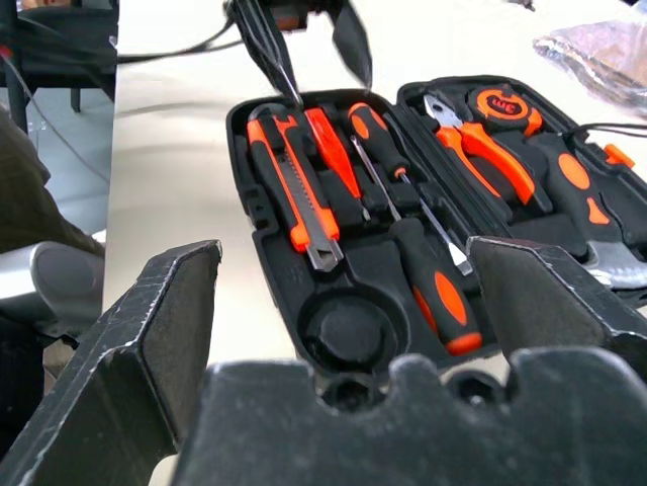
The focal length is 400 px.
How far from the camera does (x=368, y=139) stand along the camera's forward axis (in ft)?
1.006

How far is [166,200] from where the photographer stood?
27.5cm

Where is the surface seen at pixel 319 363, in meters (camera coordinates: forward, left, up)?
(0.201, -0.001, -0.061)

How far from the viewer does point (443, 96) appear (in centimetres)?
36.1

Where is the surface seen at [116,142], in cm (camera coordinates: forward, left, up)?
(31.3, 15.9, 8.0)

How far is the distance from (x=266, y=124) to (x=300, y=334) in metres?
0.170

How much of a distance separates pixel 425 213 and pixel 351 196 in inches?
1.98

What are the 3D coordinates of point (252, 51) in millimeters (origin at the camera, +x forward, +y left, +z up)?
(265, 44, 128)

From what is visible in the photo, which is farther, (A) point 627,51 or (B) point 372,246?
(A) point 627,51

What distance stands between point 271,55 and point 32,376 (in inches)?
12.07

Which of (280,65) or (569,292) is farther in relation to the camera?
(280,65)

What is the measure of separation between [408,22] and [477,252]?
50.5 centimetres

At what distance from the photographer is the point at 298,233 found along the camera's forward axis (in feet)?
0.780

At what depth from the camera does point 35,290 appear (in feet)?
1.112

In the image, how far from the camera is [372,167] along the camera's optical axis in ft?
0.954

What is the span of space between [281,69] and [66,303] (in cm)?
28.8

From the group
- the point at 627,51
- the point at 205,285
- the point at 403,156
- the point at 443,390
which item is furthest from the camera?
the point at 627,51

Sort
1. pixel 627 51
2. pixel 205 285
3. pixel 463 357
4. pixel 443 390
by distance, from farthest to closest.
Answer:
pixel 627 51
pixel 463 357
pixel 205 285
pixel 443 390

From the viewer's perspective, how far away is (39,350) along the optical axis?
1.110 ft

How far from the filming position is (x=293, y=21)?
0.277 m

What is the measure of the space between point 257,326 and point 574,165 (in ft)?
0.855

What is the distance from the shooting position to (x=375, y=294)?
0.719 ft

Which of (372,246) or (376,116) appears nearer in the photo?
(372,246)
